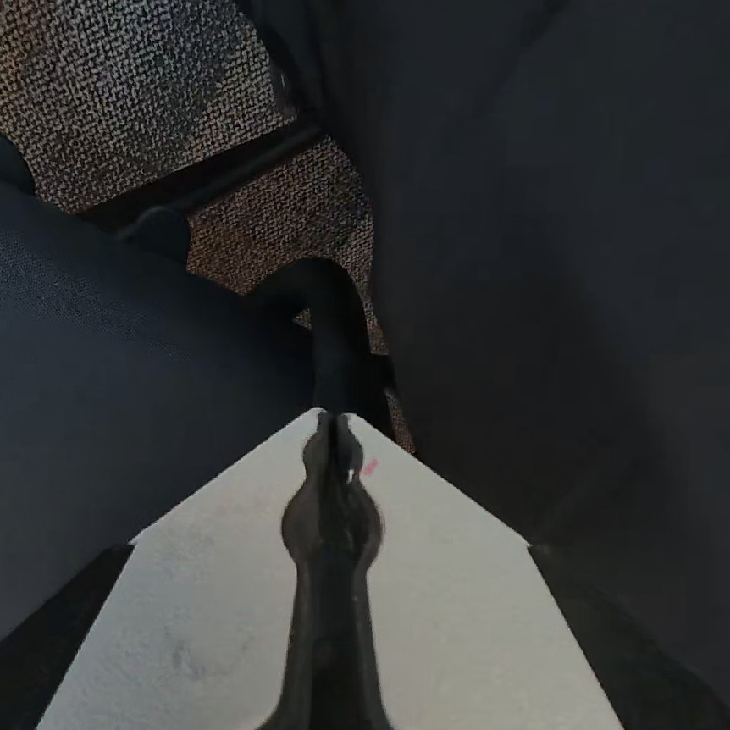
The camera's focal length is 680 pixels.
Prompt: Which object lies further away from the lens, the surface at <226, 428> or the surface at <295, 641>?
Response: surface at <226, 428>

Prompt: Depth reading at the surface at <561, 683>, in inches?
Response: 2.8

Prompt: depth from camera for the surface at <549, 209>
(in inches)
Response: 7.0

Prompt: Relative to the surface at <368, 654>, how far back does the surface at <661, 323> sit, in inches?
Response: 3.1

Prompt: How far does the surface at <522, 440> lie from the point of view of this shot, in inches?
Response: 7.1

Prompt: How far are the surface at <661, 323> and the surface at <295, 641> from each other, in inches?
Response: 4.4

